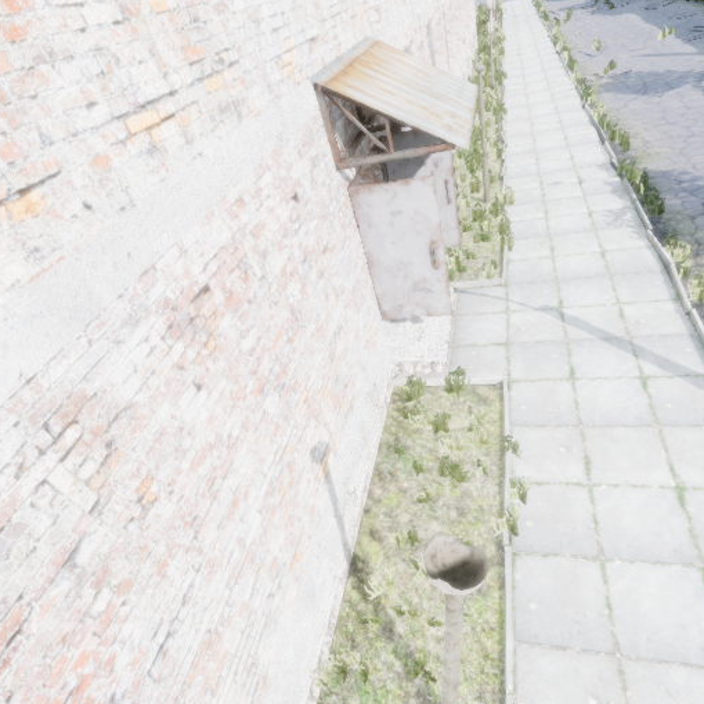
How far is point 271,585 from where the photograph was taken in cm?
380

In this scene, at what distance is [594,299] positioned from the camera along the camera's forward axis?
8.31 metres

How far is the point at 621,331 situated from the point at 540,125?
12767 mm

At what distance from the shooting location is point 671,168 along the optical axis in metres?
11.6

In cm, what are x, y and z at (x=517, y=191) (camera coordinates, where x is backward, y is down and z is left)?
(-1294, -461, -487)

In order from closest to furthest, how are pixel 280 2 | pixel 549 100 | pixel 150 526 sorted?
1. pixel 150 526
2. pixel 280 2
3. pixel 549 100

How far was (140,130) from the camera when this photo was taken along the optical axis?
285cm

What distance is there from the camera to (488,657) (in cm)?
422

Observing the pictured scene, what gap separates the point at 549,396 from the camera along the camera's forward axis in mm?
6773

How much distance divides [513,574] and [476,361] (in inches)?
152

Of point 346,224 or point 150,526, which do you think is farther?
point 346,224

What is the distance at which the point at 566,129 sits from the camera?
15.9 metres

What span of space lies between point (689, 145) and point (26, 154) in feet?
51.9

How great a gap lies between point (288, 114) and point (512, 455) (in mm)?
5053

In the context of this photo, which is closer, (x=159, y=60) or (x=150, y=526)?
(x=150, y=526)

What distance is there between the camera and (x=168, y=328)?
2.91m

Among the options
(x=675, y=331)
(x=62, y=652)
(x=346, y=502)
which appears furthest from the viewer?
(x=675, y=331)

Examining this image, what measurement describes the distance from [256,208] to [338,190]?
215 centimetres

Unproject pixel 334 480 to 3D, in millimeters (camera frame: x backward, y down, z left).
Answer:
(-5199, 1550, 198)

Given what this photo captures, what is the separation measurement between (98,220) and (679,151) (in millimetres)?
15199

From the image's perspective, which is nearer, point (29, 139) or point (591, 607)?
point (29, 139)

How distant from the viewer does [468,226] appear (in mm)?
11672

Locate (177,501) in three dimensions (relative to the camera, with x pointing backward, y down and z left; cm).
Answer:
(-286, 97, 111)
